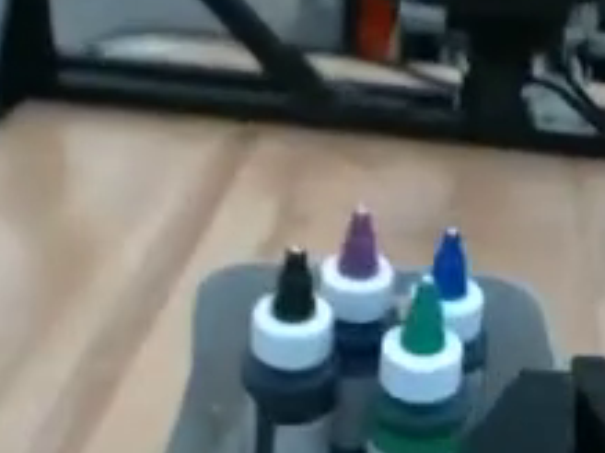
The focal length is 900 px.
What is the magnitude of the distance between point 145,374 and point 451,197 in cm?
25.9

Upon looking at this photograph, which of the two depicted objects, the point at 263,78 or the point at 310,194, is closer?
the point at 310,194

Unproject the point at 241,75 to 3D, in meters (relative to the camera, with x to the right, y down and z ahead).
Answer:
(-0.045, -0.121, 0.746)

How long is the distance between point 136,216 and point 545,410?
515 mm

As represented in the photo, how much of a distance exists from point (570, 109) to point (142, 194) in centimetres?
33.8

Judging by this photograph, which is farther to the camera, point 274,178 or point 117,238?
point 274,178

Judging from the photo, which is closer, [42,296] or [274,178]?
[42,296]

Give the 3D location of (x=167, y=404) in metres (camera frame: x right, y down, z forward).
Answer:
(-0.059, 0.081, 0.427)

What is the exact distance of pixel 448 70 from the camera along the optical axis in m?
0.835

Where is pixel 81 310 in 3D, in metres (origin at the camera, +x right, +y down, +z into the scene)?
(-0.110, 0.043, 0.492)

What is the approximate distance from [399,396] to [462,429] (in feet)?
0.089

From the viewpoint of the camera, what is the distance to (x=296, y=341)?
30.8 centimetres

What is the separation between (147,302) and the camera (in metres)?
0.499

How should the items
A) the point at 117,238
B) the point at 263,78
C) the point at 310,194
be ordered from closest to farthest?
the point at 117,238
the point at 310,194
the point at 263,78

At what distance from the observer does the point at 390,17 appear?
2.525 m

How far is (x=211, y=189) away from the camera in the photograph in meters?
0.615

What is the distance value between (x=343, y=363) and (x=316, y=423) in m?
0.025

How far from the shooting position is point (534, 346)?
0.336 metres

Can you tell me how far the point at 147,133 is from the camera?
695 millimetres

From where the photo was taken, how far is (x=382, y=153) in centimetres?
67.6

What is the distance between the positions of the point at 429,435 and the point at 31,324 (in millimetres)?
255

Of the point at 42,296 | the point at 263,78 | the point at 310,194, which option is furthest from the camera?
the point at 263,78

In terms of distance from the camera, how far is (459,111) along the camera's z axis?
0.692m
